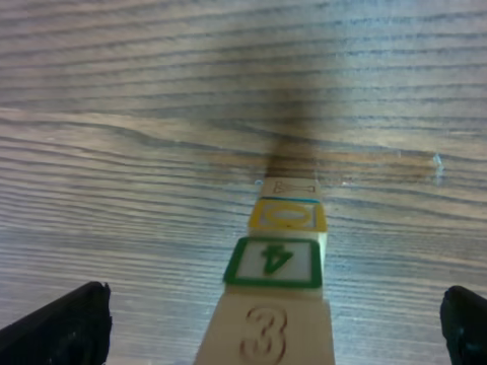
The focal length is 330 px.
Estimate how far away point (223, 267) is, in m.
0.198
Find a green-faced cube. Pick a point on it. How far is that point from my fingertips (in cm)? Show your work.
Where the fingertips would meet: at (283, 302), depth ≈ 9.5 cm
Green-faced cube: at (274, 263), depth ≈ 10.1 cm
Ahead = object depth - fingertip depth = 10.1 - 9.5 = 0.6 cm
Right of the fingertips ≈ -0.3 cm
Down from the fingertips ≈ -1.0 cm
Total distance = sqrt(ahead^2 + right^2 + down^2) = sqrt(0.6^2 + (-0.3)^2 + (-1.0)^2) = 1.2 cm
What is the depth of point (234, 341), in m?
0.073
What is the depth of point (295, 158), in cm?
17.5
